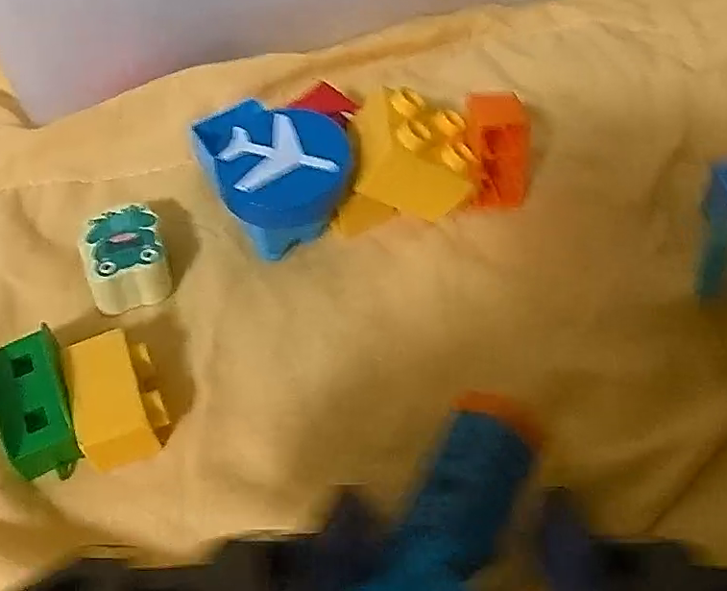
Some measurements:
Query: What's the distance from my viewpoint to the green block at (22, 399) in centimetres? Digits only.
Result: 16.3
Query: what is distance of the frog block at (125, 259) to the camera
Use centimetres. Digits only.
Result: 19.1
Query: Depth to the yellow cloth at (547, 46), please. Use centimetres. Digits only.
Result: 25.2
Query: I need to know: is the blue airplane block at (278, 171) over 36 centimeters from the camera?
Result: nope
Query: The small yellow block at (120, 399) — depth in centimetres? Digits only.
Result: 16.3
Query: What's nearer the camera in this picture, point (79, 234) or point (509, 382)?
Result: point (509, 382)
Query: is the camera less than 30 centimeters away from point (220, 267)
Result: yep
